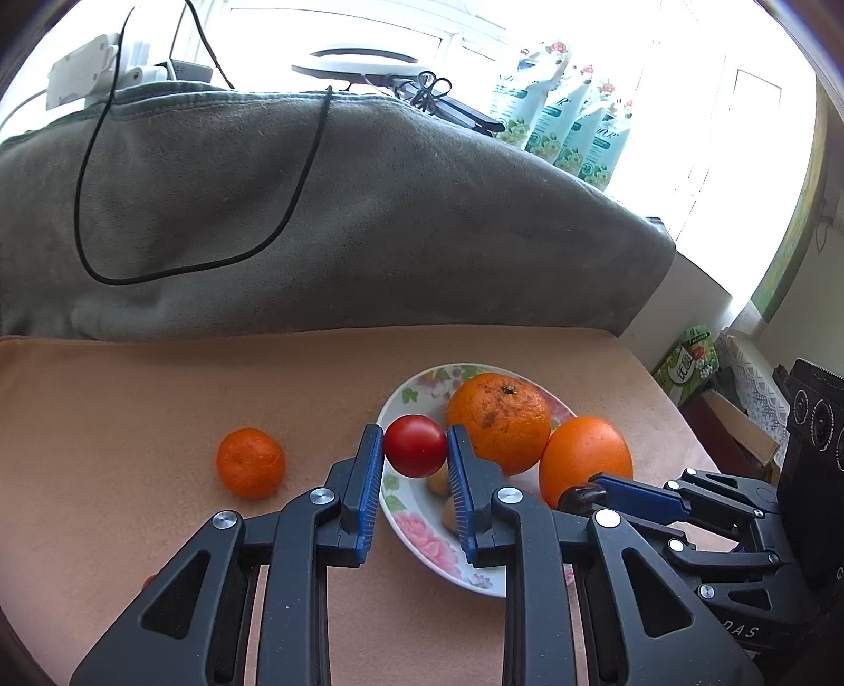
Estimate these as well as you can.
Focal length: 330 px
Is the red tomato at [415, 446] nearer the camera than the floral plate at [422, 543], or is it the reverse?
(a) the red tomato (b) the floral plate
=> (a)
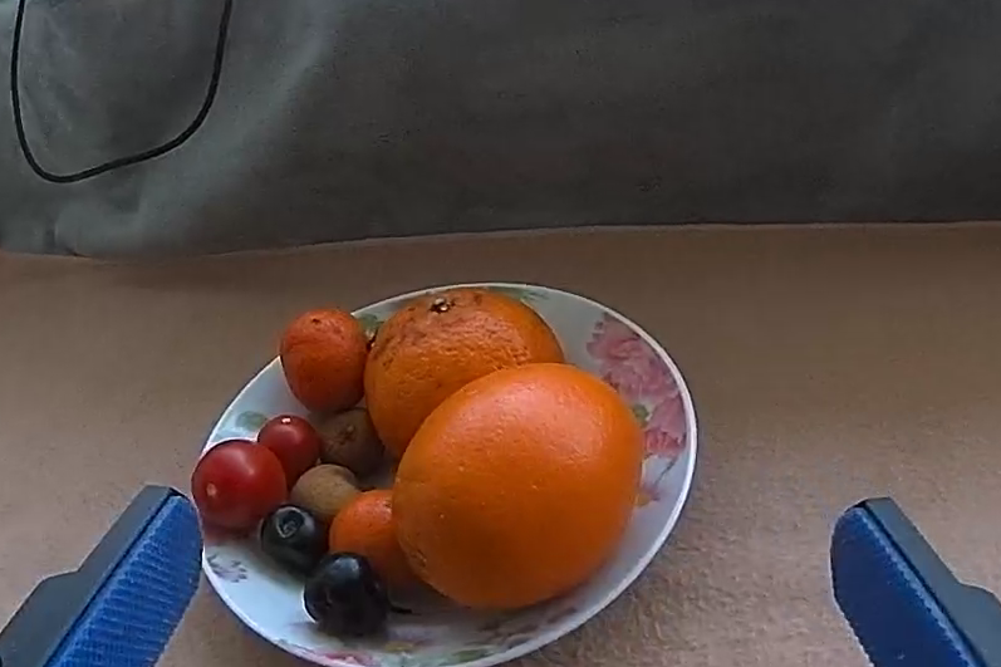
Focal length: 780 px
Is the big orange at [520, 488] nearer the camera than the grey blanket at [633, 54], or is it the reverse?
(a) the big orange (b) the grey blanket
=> (a)
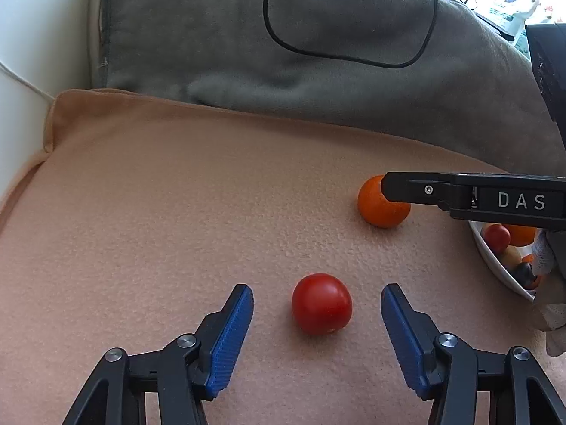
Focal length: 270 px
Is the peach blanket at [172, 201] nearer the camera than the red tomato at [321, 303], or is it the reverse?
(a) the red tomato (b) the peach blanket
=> (a)
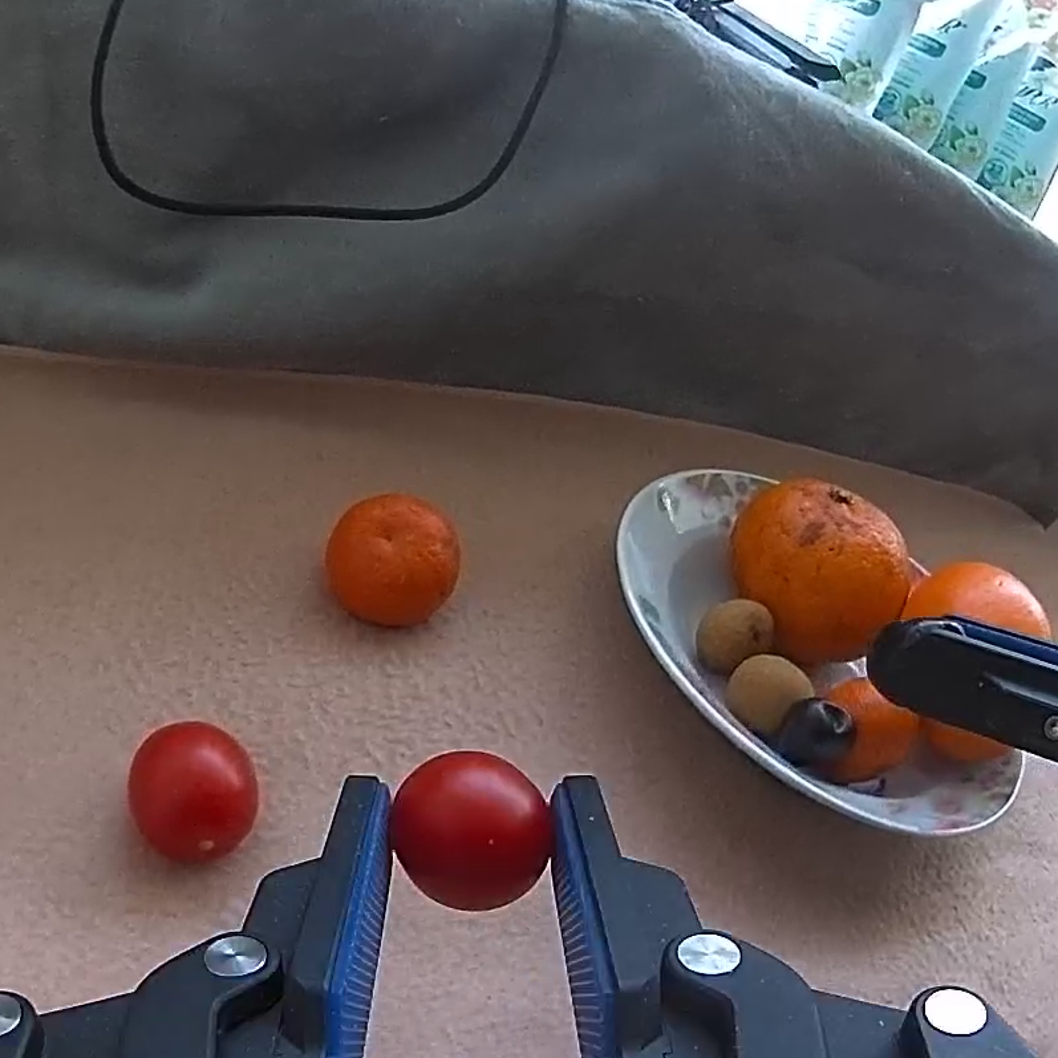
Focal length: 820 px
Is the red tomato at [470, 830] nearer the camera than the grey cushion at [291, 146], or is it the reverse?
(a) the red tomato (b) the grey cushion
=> (a)
